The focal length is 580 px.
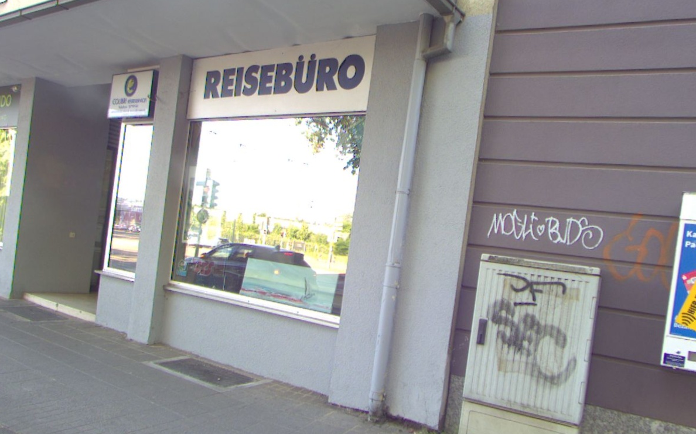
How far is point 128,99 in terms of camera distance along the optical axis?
7059 mm

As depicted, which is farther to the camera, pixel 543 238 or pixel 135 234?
pixel 135 234

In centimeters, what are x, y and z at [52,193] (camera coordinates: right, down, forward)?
(-450, -33, 876)

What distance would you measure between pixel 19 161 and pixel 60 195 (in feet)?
2.37

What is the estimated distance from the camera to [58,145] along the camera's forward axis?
347 inches

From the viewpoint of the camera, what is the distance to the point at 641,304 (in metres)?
3.83

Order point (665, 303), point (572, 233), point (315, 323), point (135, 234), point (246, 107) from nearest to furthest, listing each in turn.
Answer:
point (665, 303)
point (572, 233)
point (315, 323)
point (246, 107)
point (135, 234)

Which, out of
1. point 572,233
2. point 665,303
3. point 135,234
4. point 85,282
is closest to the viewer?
point 665,303

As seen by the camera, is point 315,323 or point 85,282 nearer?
point 315,323

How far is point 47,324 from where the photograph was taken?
696 centimetres

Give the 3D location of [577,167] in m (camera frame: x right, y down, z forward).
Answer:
(1.60, -0.33, 4.10)

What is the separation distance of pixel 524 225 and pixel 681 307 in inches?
44.3

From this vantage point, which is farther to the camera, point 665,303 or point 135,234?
point 135,234

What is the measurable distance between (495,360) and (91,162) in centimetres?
761

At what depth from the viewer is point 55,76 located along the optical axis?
8255 mm

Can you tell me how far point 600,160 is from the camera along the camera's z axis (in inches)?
159

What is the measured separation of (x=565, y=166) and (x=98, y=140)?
7.63 meters

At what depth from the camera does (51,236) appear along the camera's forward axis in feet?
28.8

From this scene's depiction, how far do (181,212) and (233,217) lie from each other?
7.62ft

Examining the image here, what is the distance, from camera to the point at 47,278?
28.7ft

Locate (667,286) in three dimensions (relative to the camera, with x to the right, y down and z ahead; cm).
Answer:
(207, 44, 377)

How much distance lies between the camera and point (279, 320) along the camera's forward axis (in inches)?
216

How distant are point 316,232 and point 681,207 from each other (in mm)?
6648
